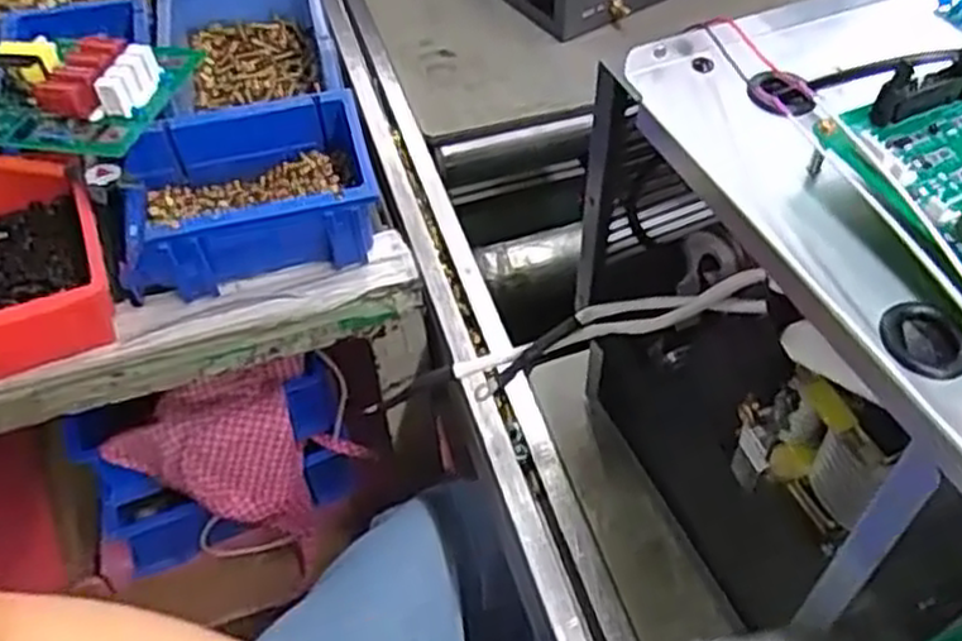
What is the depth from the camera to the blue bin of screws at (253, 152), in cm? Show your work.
Edges: (122, 194), (378, 194)
True size parallel to the image plane: about 17.0 cm
Size in pixels = 378 - 122 = 256 px
Focal length: about 860 px
Depth = focal length * true size / size in pixels = 860 * 17.0 / 256 = 57.1 cm
